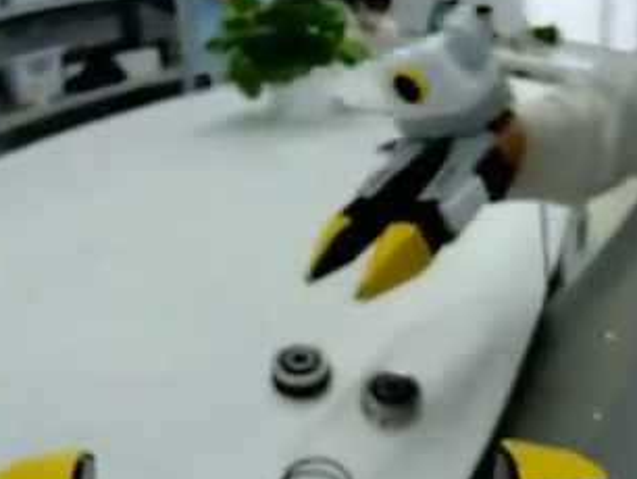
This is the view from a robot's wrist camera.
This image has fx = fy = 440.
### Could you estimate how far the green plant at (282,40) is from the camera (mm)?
841 mm.

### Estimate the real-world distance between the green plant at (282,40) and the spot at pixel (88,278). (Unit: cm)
63.0 cm.

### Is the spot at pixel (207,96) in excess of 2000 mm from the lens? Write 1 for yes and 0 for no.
0

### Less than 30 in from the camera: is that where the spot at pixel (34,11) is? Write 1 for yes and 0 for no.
0

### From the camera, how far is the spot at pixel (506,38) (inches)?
151.0 in.

